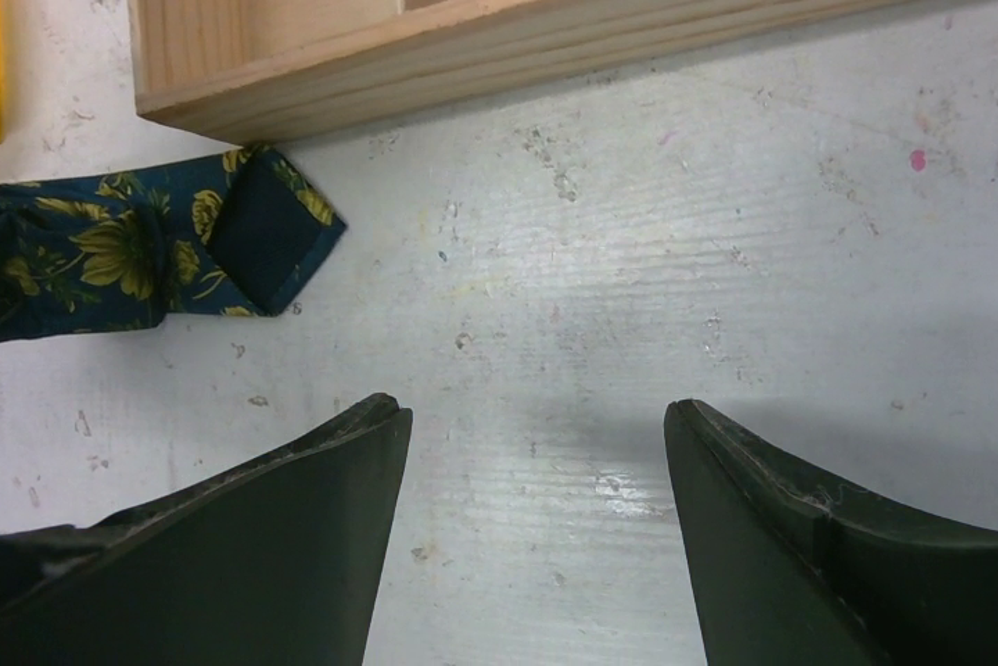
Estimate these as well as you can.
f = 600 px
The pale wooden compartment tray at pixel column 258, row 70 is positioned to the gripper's left.
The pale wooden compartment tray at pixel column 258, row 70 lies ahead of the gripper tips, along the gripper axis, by 9.6 centimetres.
